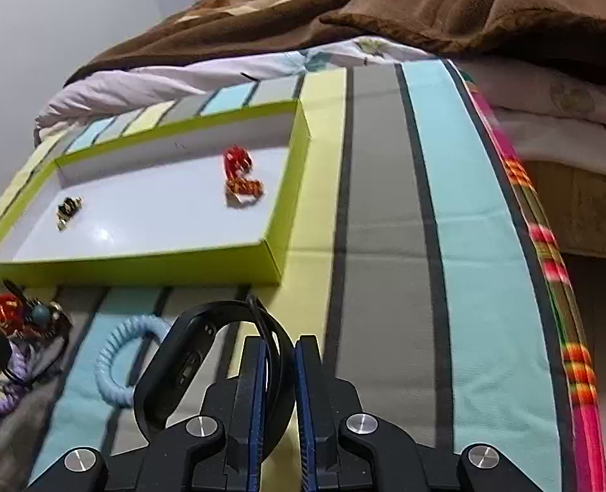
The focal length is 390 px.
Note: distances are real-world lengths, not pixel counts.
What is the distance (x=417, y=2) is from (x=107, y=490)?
0.714 meters

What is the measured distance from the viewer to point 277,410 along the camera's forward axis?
0.386 feet

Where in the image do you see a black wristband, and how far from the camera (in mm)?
(186, 365), 132 mm

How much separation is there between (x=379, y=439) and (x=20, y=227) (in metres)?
0.381

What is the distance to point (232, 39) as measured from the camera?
0.714 meters

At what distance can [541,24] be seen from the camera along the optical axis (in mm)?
345

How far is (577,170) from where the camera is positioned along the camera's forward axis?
16.33 inches

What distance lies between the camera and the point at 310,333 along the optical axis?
186 mm

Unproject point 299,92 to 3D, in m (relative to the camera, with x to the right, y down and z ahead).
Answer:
(-0.002, -0.152, 0.370)

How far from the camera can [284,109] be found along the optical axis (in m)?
0.293

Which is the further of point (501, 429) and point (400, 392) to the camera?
point (400, 392)

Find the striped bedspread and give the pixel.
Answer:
[463,231]

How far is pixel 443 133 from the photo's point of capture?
0.268 m

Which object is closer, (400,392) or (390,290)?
(400,392)

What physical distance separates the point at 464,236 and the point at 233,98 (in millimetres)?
293

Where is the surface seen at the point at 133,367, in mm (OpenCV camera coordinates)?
(-92, 66, 193)

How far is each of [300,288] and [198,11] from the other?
99.8 cm

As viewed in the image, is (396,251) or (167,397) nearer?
(167,397)

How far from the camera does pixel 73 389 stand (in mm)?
188
